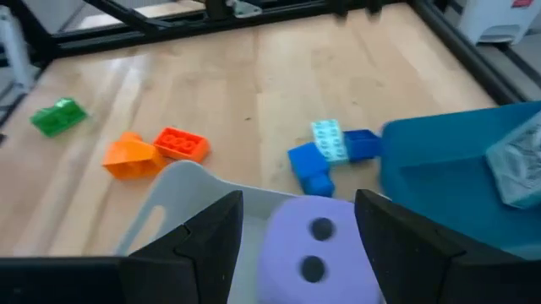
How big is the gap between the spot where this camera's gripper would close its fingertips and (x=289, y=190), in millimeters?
195

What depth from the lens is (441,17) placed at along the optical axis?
44.5 centimetres

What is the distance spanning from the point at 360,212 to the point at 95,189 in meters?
0.348

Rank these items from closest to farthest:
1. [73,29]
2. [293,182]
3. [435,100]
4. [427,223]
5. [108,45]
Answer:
[427,223] → [293,182] → [435,100] → [108,45] → [73,29]

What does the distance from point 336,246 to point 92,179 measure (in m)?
0.323

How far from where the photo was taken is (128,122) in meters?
0.411

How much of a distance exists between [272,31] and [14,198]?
474mm

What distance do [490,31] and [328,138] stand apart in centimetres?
200.0

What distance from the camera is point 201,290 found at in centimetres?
6.3

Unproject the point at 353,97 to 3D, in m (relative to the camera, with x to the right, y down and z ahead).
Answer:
(0.114, -0.078, 0.381)

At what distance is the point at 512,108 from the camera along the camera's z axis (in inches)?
9.91

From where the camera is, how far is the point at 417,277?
6.7 centimetres

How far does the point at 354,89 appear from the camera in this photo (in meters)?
0.392

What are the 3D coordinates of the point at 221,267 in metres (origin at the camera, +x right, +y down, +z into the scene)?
(-0.014, 0.032, 0.077)

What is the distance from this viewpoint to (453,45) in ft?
1.334

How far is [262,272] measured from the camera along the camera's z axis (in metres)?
0.177

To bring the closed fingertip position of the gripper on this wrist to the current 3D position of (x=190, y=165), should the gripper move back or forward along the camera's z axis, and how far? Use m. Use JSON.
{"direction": "forward", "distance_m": 0.132}

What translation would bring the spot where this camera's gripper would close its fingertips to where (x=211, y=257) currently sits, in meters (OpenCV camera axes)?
(-0.026, 0.008, -0.041)

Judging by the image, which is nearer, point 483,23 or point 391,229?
point 391,229

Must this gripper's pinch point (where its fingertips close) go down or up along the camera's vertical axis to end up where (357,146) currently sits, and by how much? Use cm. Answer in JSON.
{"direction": "up", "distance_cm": 2.6}

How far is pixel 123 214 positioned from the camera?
31.1cm

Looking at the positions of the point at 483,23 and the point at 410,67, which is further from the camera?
the point at 483,23

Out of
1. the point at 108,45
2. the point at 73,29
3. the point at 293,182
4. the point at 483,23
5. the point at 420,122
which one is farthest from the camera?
the point at 483,23

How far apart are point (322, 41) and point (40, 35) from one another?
0.542 m

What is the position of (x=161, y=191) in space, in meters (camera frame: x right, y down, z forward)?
(-0.095, 0.032, 0.233)

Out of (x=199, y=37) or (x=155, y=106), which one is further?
(x=199, y=37)

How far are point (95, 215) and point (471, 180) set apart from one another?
1.364ft
